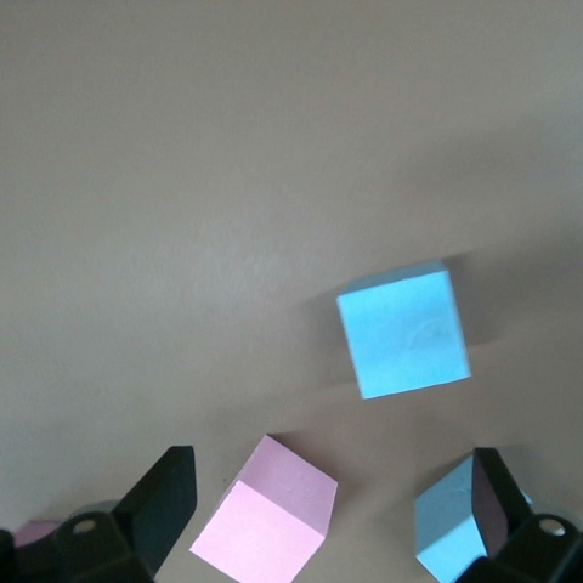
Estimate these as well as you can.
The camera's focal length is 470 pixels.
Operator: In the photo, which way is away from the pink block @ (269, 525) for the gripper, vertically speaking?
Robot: up
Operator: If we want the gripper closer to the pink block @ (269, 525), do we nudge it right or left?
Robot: left
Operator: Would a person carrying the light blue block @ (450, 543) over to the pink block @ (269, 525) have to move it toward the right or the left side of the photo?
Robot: left
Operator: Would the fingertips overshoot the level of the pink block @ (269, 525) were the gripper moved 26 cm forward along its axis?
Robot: yes
